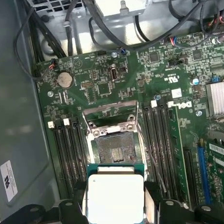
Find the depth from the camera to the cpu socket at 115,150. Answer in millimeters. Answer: ~267 millimeters
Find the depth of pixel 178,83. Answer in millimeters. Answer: ~268 millimeters
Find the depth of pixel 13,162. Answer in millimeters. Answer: ~168 millimeters
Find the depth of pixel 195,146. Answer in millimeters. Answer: ~276 millimeters
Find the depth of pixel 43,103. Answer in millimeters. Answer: ~261 millimeters
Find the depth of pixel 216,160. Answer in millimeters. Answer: ~235 millimeters
